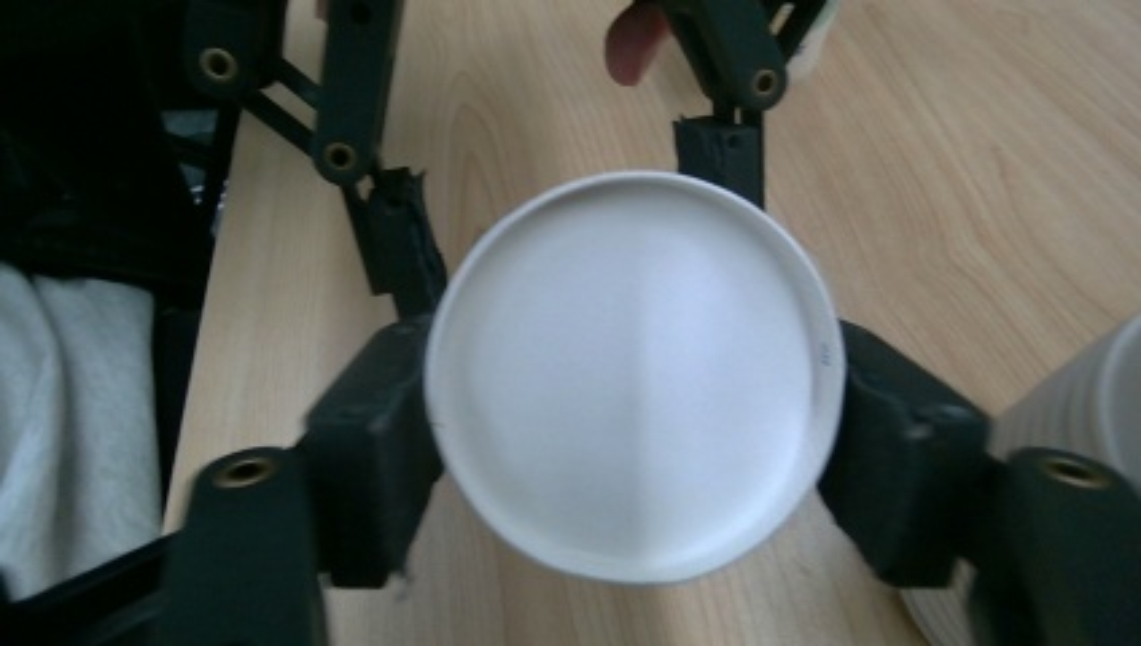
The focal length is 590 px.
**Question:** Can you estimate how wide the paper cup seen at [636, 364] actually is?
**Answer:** 0.056 meters

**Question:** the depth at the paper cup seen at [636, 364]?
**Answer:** 0.080 meters

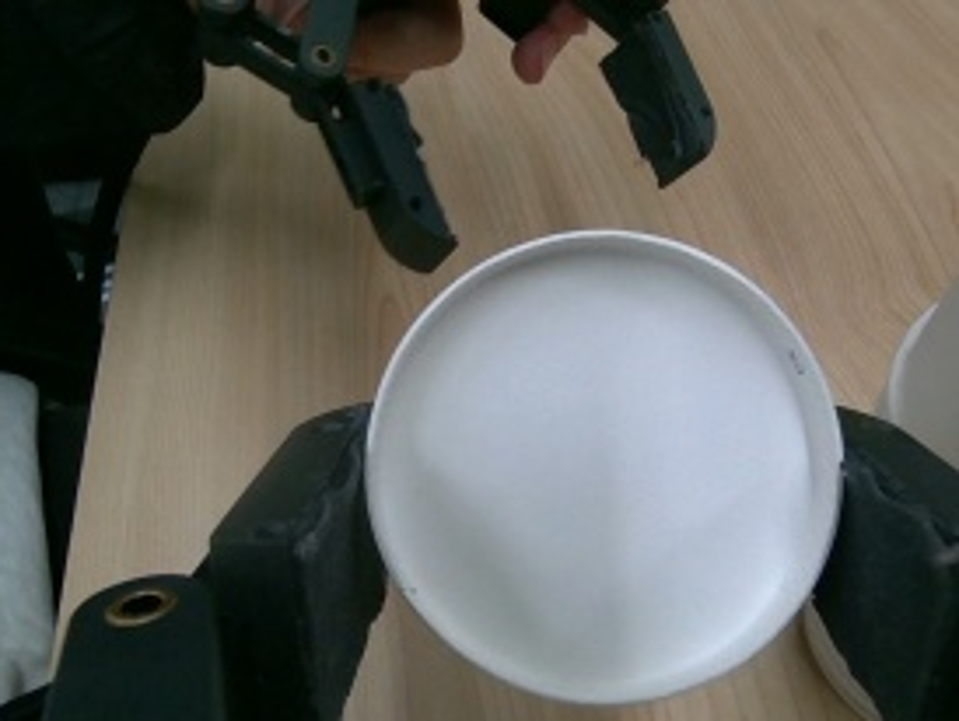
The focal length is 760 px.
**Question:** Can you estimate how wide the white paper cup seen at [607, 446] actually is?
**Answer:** 0.052 meters

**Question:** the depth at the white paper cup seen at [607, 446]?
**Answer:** 0.086 meters

